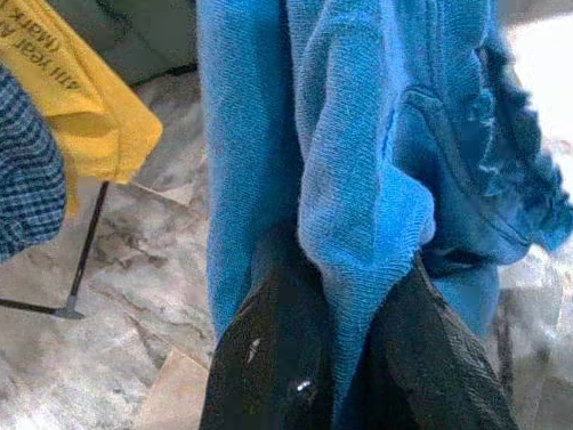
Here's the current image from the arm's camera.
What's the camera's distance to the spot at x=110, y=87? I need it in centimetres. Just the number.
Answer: 81.4
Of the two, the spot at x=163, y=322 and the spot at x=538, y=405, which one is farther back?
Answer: spot at x=163, y=322
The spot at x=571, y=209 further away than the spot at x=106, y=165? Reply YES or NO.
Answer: NO
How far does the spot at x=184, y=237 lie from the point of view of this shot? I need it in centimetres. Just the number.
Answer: 109.2
